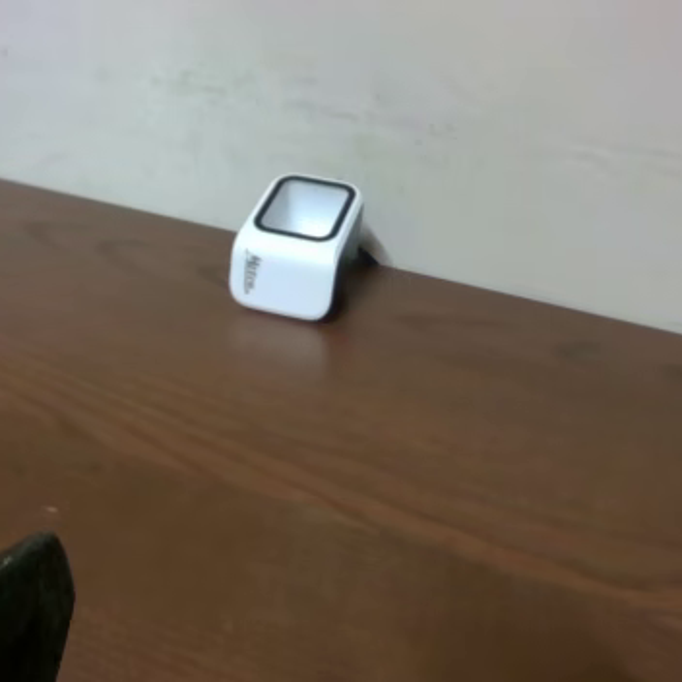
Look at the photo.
### how much further forward from the fingertips to the boxy white scanner
(Unit: mm)
409 millimeters

### Check: the boxy white scanner lies to the left of the end effector?
yes

